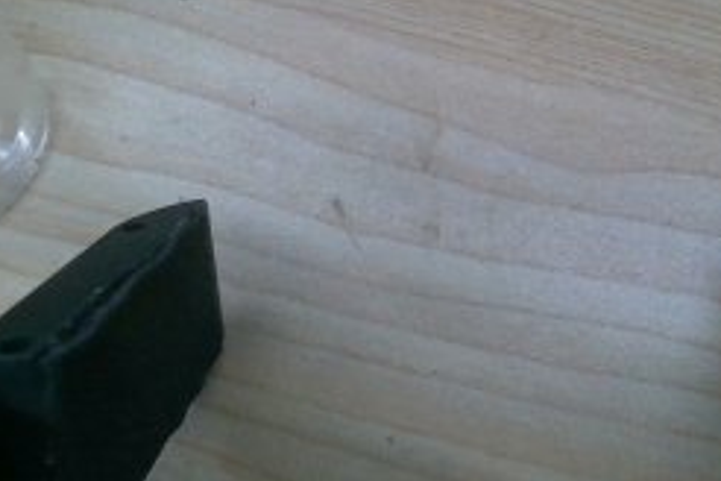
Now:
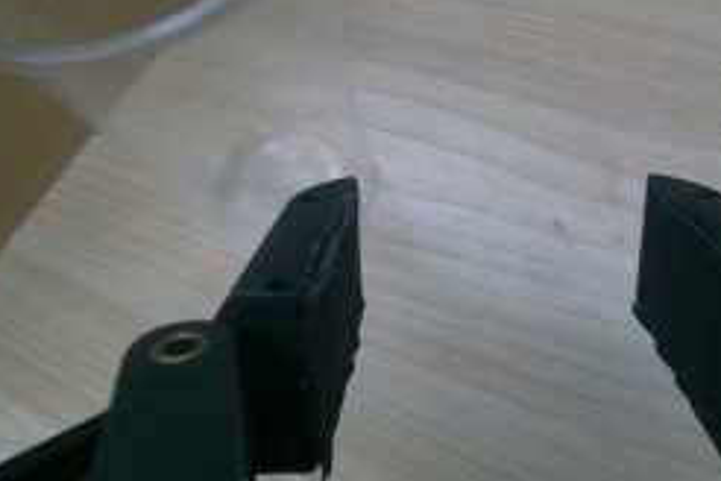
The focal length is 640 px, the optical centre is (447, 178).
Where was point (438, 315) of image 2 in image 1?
hidden
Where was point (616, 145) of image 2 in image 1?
[441, 81]
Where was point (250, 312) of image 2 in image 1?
on the gripper
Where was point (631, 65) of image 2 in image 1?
out of view
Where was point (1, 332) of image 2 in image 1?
out of view
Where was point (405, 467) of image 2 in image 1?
out of view
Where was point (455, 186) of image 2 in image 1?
[184, 147]
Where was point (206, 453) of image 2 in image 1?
on the gripper
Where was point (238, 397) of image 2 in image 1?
on the gripper
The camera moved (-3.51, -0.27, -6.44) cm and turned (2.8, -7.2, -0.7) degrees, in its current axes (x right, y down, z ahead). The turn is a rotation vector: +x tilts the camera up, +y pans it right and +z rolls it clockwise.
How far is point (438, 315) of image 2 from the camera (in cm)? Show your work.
Same point in image 1: hidden, so can't triangulate
Depth: about 16.5 cm
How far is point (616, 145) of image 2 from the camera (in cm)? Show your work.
Same point in image 1: (441, 81)
Lens distortion: small
Corrected for the turn = (441, 81) rotated by (-2.8, 7.2, 0.7) degrees = (523, 113)
Parallax in x = 523 - 616 = -93 px
Pixels from centre = 523 - 447 = 76 px
Depth = (focal length * move right - pixels from centre * move ahead) / parallax = (640 * (-3.51) - 76 * (-6.44)) / (-93) = (-2246.4 - (-489.44)) / (-93) = -1756.96 / (-93) = 18.9 cm
